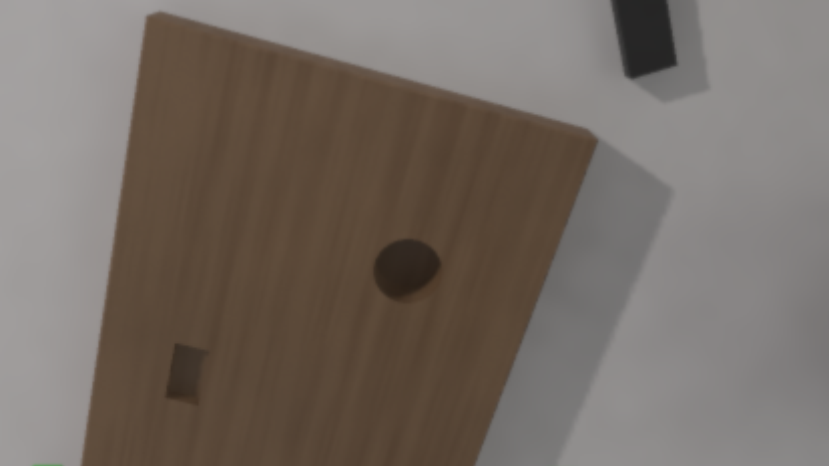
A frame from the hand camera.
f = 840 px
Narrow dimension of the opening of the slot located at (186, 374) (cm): 0.8 centimetres
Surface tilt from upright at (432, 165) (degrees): 90 degrees
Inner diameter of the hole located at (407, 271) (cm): 1.5 centimetres
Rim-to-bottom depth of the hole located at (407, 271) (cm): 1.0 centimetres
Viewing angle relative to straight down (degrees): 19 degrees
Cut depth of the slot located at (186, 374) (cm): 0.4 centimetres
